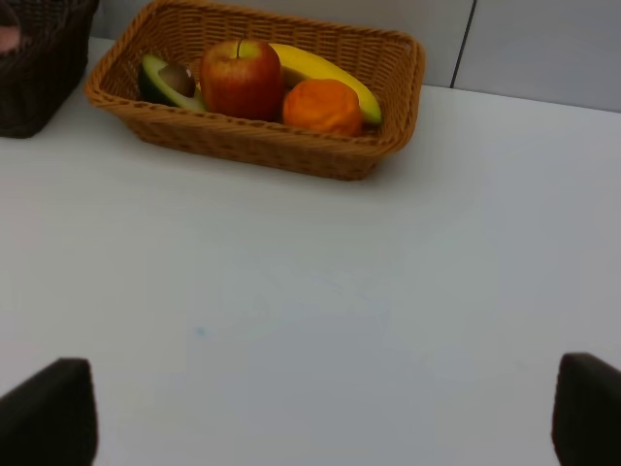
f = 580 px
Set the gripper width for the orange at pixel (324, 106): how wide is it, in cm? 7.0 cm
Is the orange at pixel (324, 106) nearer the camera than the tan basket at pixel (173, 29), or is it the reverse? the orange
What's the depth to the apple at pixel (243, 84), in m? 0.527 m
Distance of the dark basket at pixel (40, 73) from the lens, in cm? 53.5 cm
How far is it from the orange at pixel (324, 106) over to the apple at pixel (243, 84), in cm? 7.6 cm
